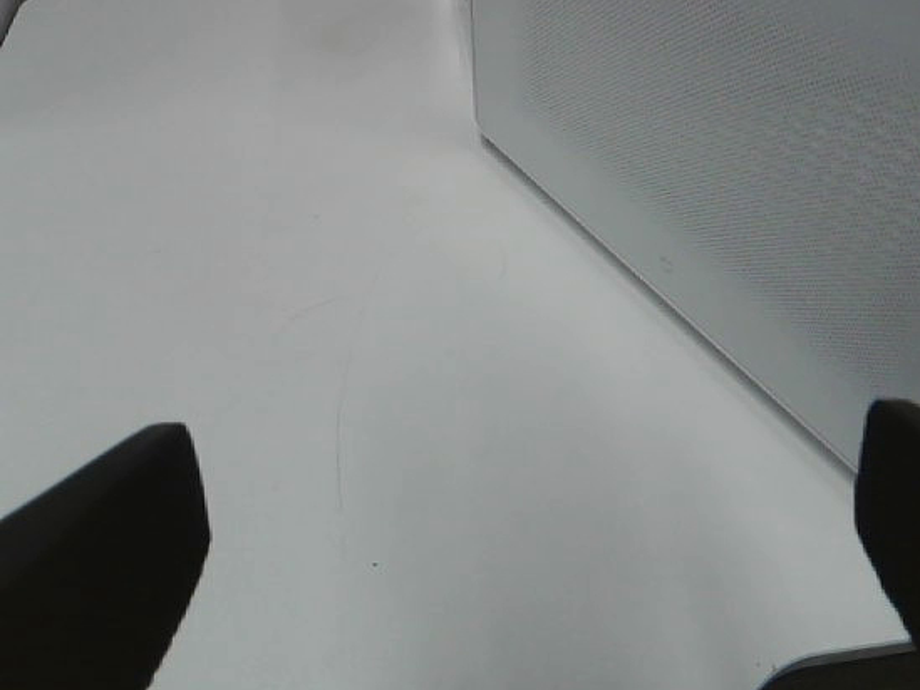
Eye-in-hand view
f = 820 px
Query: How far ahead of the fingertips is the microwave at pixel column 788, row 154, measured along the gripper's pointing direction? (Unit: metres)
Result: Roughly 0.217 m
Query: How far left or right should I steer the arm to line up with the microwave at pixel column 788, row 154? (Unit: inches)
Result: Right by 4.0 in
